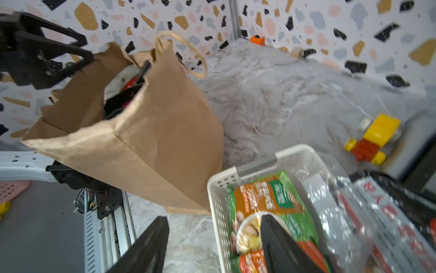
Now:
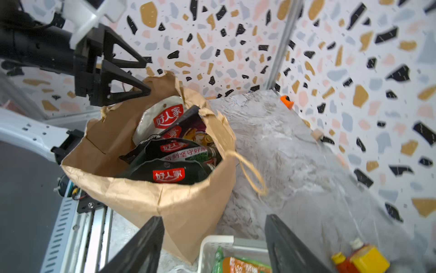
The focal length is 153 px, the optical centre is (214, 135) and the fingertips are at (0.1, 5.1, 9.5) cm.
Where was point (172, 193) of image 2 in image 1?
[123, 114]
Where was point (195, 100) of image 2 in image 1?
[145, 58]
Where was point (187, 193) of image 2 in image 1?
[134, 105]
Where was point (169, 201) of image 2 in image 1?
[122, 120]
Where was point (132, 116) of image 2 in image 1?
[93, 98]
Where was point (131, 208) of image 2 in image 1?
[94, 147]
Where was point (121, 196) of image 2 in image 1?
[80, 140]
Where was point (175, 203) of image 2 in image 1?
[127, 119]
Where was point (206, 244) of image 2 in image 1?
[212, 184]
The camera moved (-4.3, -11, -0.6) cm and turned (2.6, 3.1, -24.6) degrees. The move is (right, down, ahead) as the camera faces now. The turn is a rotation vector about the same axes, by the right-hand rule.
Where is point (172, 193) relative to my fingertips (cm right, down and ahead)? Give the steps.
In image 1: (123, 114)
Lens distortion: small
Without the rotation = (123, 114) rotated by (-2.6, -3.1, 24.6) degrees = (129, 82)
Shift in y = 82 - 193 = -111 px
Pixels from centre = 82 - 135 = -53 px
Depth = (focal length × move down - pixels from centre × move ahead) / shift = (153 × (-11) - (-53) × (-0.6)) / (-111) = (-1683 - 31.8) / (-111) = -1714.8 / (-111) = 15.4 cm
Right of the camera ≈ -4.3 cm
Down from the camera ≈ 5.5 cm
From the fingertips = (right, down, depth) - fingertips = (-4.3, 5.5, 15.4) - (0.1, 5.1, 9.5) = (-4.4, 0.4, 5.9) cm
Between the fingers? no
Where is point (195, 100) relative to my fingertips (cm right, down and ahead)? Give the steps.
In image 1: (145, 58)
Lens distortion: small
Without the rotation = (145, 58) rotated by (-2.6, -3.1, 24.6) degrees = (174, 42)
Shift in y = 42 - 100 = -58 px
Pixels from centre = 42 - 135 = -93 px
Depth = (focal length × move down - pixels from centre × move ahead) / shift = (153 × (-11) - (-93) × (-0.6)) / (-58) = (-1683 - 55.8) / (-58) = -1738.8 / (-58) = 30.0 cm
Right of the camera ≈ -3.8 cm
Down from the camera ≈ -6.4 cm
From the fingertips = (right, down, depth) - fingertips = (-3.8, -6.4, 30.0) - (0.1, 5.1, 9.5) = (-3.9, -11.5, 20.5) cm
Between the fingers? no
